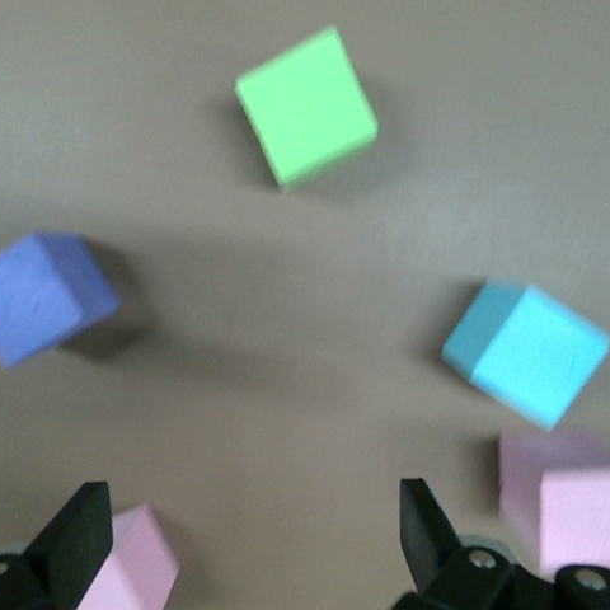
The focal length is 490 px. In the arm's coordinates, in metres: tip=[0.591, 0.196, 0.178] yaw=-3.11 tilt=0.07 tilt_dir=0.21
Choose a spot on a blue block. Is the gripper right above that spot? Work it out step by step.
Blue block: pixel (519, 343)
Where the gripper would land: (288, 358)
Offset right in the image ≈ 0.134 m
Offset up in the image ≈ 0.022 m
Image right, in the arm's axes = (cos(yaw), sin(yaw)) = (cos(-3.11), sin(-3.11)) = (-1.000, -0.032)
Image up, in the arm's axes = (-sin(yaw), cos(yaw)) = (0.032, -1.000)
Move = offset right · image right + offset up · image up = 0.134 · (-1.000, -0.032) + 0.022 · (0.032, -1.000) = (-0.133, -0.026) m
New position = tip + move = (0.591, 0.196) + (-0.133, -0.026) = (0.458, 0.170) m
Length of the move = √((-0.133)² + (-0.026)²) = 0.136 m
Lined up (within 0.02 m)? 0.136 ≥ 0.02, so no
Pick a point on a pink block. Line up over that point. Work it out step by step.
Pink block: pixel (572, 496)
Where the gripper would land: (288, 358)
Offset right in the image ≈ 0.171 m
Offset up in the image ≈ -0.071 m
Image right, in the arm's axes = (cos(yaw), sin(yaw)) = (cos(-3.11), sin(-3.11)) = (-1.000, -0.032)
Image up, in the arm's axes = (-sin(yaw), cos(yaw)) = (0.032, -1.000)
Move = offset right · image right + offset up · image up = 0.171 · (-1.000, -0.032) + (-0.071) · (0.032, -1.000) = (-0.173, 0.066) m
New position = tip + move = (0.591, 0.196) + (-0.173, 0.066) = (0.418, 0.262) m
Length of the move = √((-0.173)² + 0.066²) = 0.185 m
Lined up before the move (within 0.02 m)? 0.185 ≥ 0.02, so no
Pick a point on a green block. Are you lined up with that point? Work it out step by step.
Green block: pixel (309, 113)
Where the gripper would land: (288, 358)
Offset right in the image ≈ 0.018 m
Offset up in the image ≈ 0.150 m
Image right, in the arm's axes = (cos(yaw), sin(yaw)) = (cos(-3.11), sin(-3.11)) = (-1.000, -0.032)
Image up, in the arm's axes = (-sin(yaw), cos(yaw)) = (0.032, -1.000)
Move = offset right · image right + offset up · image up = 0.018 · (-1.000, -0.032) + 0.150 · (0.032, -1.000) = (-0.013, -0.151) m
New position = tip + move = (0.591, 0.196) + (-0.013, -0.151) = (0.578, 0.045) m
Length of the move = √((-0.013)² + (-0.151)²) = 0.152 m
Lined up (within 0.02 m)? 0.152 ≥ 0.02, so no
